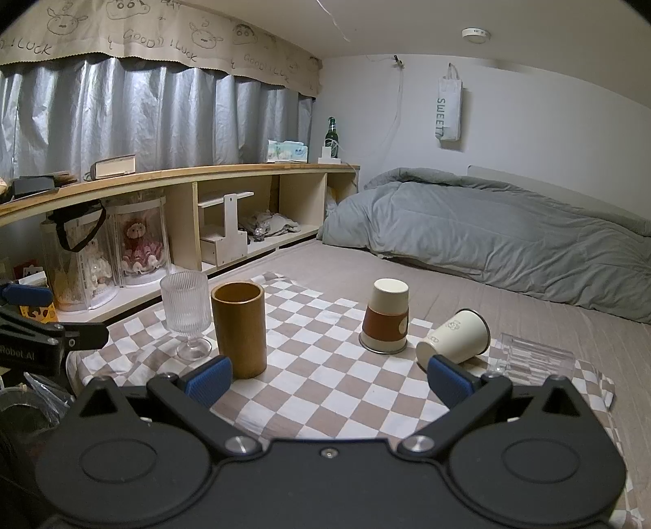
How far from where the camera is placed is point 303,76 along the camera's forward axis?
132.8cm

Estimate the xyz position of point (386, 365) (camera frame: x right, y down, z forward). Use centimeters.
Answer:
(8.0, 12.4, 44.7)

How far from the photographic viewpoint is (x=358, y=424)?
0.337 meters

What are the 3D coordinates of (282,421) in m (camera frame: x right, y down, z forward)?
(-0.062, 0.164, 0.333)

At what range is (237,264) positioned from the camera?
36.95 inches

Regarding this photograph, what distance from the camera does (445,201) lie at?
45.19 inches

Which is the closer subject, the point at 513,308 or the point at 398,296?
the point at 398,296

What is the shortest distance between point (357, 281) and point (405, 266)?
26.1 cm

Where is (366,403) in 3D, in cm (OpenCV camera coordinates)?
(4.2, 15.4, 37.0)

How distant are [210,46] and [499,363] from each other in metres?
1.312

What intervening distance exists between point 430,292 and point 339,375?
572 mm

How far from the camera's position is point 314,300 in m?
0.626

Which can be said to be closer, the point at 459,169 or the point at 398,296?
the point at 398,296

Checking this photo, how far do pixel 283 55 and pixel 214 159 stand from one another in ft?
2.152

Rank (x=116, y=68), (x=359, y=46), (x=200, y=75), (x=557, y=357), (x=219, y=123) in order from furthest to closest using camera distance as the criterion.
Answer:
1. (x=359, y=46)
2. (x=219, y=123)
3. (x=200, y=75)
4. (x=116, y=68)
5. (x=557, y=357)

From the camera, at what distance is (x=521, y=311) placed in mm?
807

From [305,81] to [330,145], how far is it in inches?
15.70

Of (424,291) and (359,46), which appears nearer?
(424,291)

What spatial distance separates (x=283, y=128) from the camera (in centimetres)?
135.9

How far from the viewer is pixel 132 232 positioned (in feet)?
2.240

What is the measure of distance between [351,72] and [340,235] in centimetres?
96.7

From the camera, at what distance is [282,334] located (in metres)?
0.509

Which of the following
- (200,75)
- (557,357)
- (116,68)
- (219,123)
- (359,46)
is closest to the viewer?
(557,357)
